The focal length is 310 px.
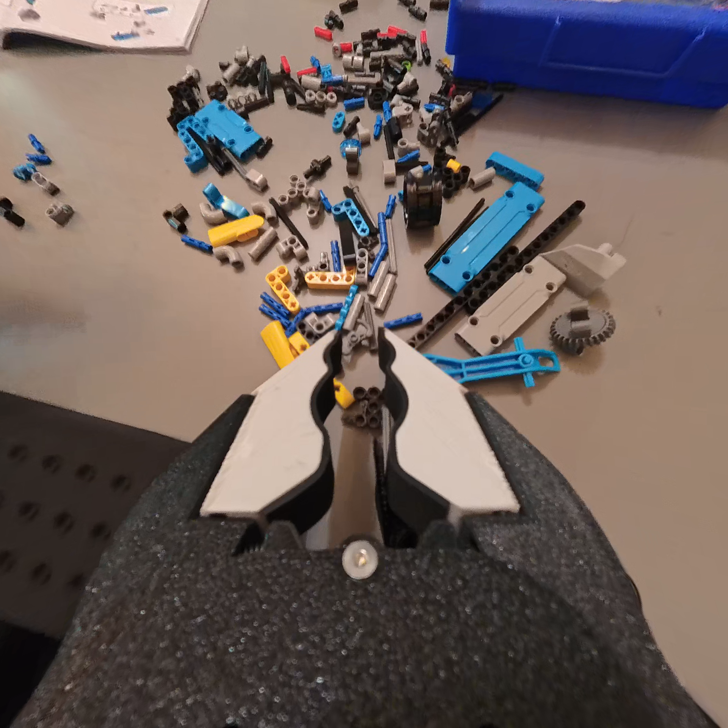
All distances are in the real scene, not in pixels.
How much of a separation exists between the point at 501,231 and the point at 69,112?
359mm

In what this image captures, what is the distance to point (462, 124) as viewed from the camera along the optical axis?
0.724 ft

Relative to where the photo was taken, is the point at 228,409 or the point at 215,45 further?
the point at 215,45

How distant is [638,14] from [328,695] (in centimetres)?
31.5

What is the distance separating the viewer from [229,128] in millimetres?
229

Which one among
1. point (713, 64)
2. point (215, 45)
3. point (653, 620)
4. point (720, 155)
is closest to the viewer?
point (653, 620)

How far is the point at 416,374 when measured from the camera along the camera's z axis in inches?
4.02

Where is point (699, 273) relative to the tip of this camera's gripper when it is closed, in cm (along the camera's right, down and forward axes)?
(20.5, -4.0, 3.4)

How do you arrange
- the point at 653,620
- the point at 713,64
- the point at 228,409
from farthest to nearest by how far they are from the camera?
the point at 713,64 > the point at 653,620 > the point at 228,409

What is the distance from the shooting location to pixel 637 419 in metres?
0.169

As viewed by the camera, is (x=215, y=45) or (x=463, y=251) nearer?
(x=463, y=251)

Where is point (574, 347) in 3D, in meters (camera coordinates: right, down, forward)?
(0.117, -0.009, 0.169)

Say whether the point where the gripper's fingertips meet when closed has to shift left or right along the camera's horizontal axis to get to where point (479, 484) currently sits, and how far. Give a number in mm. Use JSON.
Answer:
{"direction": "right", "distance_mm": 27}

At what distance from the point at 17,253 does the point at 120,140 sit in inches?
4.54

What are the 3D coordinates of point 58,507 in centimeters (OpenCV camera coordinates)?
(-15.7, 7.4, 15.8)

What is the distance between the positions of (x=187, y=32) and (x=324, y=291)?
0.906ft

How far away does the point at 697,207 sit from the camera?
0.646ft

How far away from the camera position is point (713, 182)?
20.0 centimetres

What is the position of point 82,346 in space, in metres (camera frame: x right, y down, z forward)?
(-0.185, -0.011, 0.201)

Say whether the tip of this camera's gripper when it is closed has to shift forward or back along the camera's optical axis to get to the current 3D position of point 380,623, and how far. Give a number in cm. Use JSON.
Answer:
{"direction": "back", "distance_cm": 10.8}

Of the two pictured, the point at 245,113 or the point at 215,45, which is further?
the point at 215,45

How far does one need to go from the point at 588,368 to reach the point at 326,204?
0.641ft

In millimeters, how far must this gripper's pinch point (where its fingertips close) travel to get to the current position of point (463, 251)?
93

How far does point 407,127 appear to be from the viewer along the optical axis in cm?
22.8

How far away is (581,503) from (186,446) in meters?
0.182

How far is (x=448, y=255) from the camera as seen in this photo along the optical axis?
19.2 cm

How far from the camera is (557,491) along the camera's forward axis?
0.217 ft
